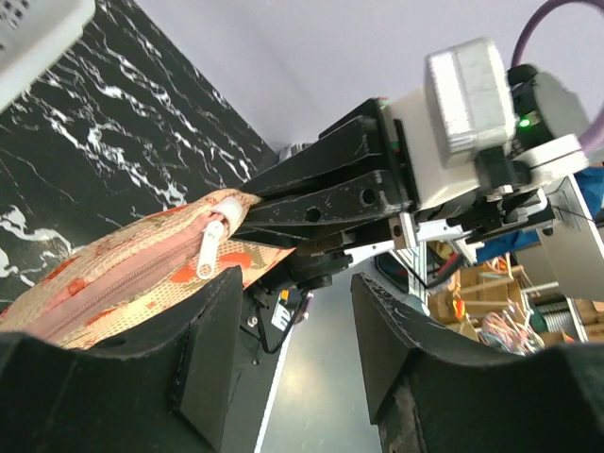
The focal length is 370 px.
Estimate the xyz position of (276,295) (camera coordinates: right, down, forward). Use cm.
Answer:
(-4.2, 10.1, 56.6)

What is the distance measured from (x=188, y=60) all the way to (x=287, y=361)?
1.689ft

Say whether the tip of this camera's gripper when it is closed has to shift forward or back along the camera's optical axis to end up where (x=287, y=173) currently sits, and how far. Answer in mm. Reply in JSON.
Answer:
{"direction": "forward", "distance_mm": 54}

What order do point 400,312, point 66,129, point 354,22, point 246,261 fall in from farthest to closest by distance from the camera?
point 354,22, point 66,129, point 246,261, point 400,312

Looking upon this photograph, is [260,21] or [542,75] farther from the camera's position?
[260,21]

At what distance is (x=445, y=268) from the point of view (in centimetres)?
103.8

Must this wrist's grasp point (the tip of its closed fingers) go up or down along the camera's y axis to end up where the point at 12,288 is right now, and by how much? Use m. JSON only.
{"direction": "down", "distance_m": 0.033}

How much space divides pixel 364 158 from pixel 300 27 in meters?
0.513

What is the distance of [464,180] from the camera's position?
6.60 inches

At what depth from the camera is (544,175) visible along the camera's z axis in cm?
14.4

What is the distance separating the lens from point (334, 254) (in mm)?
473

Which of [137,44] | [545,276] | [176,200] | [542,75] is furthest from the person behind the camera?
[545,276]

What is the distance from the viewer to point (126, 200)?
44.2 centimetres

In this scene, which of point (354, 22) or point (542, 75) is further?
point (354, 22)

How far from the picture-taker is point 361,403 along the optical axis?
2.117 ft

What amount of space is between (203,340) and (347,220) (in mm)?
113

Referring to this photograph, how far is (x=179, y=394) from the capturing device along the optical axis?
7.5cm

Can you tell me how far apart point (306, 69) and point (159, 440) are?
663 millimetres

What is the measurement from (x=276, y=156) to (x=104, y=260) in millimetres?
606

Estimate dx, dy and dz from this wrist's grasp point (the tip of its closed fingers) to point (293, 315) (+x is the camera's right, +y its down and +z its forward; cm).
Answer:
(-1.4, 11.1, 41.1)

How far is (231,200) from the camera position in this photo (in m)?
0.185

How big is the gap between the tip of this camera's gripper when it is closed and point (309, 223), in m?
0.053

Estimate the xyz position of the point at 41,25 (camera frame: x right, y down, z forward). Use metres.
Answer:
(-0.272, -0.212, 0.378)

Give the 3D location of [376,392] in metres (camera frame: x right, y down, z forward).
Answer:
(0.020, 0.044, 0.099)

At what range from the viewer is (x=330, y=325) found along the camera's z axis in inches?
25.92

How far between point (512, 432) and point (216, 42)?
28.16 inches

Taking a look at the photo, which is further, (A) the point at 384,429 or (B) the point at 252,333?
(B) the point at 252,333
